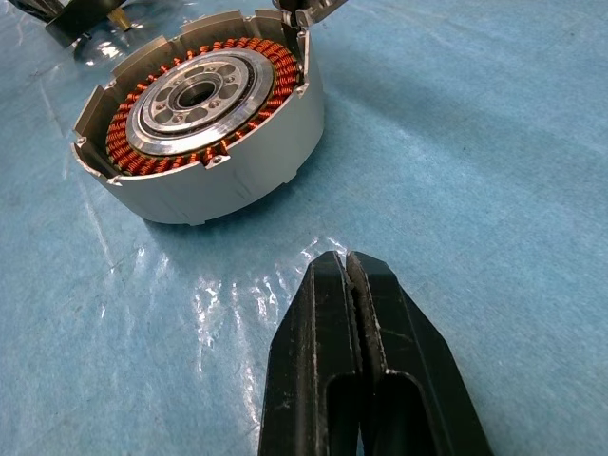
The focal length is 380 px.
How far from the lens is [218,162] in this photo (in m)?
0.110

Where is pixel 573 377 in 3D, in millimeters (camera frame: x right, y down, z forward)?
(61, 33, 83)

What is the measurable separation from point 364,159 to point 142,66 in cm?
10.6

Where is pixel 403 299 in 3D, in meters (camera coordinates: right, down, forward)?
(0.021, 0.014, 0.075)

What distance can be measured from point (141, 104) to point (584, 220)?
15.5 cm

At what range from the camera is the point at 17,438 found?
10.8 cm

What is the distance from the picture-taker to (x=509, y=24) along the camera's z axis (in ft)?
0.503

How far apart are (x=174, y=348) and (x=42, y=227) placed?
0.095 metres

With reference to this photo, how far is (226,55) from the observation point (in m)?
0.151

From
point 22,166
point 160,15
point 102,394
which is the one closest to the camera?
point 102,394

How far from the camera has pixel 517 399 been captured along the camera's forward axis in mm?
83

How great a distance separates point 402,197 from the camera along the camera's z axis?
120 millimetres

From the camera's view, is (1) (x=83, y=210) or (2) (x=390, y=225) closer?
(2) (x=390, y=225)

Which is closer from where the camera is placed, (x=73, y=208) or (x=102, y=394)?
(x=102, y=394)

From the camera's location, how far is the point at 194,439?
9.6cm

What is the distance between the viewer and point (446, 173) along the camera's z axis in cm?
12.1

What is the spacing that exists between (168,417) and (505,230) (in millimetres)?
106

